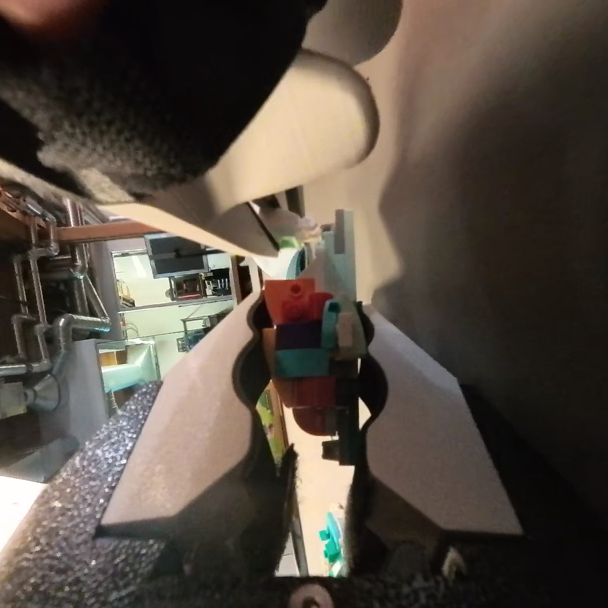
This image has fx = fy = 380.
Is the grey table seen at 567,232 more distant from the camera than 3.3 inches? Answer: no
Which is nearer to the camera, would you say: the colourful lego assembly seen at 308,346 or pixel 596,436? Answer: pixel 596,436
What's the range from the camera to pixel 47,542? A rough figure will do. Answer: approximately 2 inches
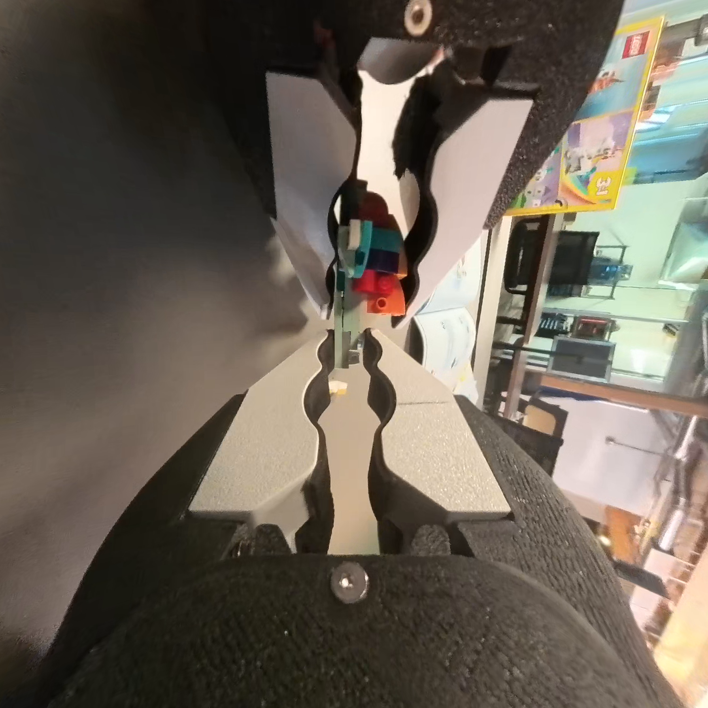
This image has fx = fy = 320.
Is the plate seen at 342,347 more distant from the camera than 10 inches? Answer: no
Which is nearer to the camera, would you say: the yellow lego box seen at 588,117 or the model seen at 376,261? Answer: the model
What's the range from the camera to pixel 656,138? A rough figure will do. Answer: approximately 196 inches
